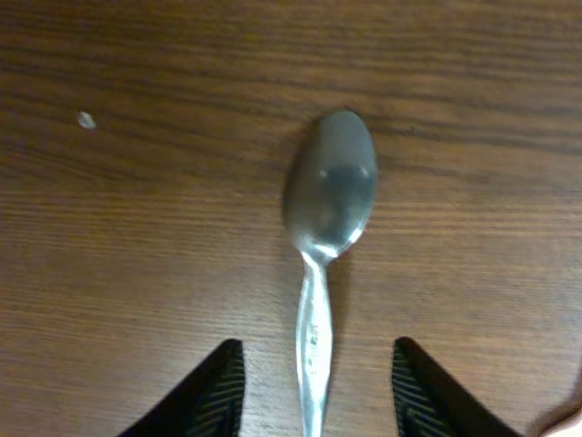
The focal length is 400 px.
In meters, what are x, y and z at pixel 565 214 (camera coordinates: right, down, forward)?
(0.082, -0.001, 0.110)

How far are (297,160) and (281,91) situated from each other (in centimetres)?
2.2

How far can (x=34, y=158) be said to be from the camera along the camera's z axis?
0.155 meters

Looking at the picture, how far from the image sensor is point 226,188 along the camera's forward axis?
0.138 m

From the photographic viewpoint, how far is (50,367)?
0.188 meters

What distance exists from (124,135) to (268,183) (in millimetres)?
55

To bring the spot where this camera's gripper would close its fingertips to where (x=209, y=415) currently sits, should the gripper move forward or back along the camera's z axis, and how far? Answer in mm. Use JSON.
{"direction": "back", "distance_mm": 25}

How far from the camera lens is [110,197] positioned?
0.497 feet

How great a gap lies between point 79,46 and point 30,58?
0.068ft

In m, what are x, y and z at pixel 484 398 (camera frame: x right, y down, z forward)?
(0.069, 0.064, 0.134)

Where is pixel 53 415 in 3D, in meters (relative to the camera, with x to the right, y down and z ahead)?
(-0.114, 0.095, 0.197)

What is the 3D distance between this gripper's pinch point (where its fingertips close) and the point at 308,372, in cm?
5.7

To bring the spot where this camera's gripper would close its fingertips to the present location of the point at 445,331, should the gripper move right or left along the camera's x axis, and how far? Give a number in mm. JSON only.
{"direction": "right", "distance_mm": 47}

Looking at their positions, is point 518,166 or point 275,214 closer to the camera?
point 518,166

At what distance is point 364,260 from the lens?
0.132m

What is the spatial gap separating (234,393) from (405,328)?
0.071 meters

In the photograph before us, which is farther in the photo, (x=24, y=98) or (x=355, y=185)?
(x=24, y=98)

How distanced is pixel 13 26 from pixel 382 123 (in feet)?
0.427

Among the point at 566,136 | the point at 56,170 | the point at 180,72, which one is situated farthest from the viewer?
the point at 56,170

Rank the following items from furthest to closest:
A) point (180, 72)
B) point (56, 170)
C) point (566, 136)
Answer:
point (56, 170)
point (180, 72)
point (566, 136)

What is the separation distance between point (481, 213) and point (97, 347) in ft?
0.540

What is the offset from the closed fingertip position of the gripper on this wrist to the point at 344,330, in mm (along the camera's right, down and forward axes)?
(13, 7, 46)

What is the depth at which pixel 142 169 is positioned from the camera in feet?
0.473

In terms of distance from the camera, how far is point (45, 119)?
0.149 meters

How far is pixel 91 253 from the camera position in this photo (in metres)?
0.162

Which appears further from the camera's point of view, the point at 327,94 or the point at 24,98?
the point at 24,98

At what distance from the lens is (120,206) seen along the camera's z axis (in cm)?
15.2
